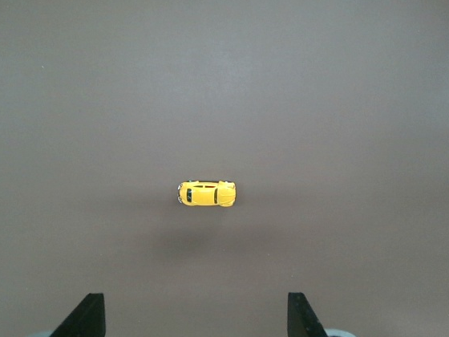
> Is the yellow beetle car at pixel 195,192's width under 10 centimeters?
yes
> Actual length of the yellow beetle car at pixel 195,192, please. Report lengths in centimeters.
Based on the photo, the length of the yellow beetle car at pixel 195,192 is estimated at 10.6 centimeters.
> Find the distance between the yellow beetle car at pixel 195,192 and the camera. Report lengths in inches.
The distance between the lens and the yellow beetle car at pixel 195,192 is 22.5 inches.
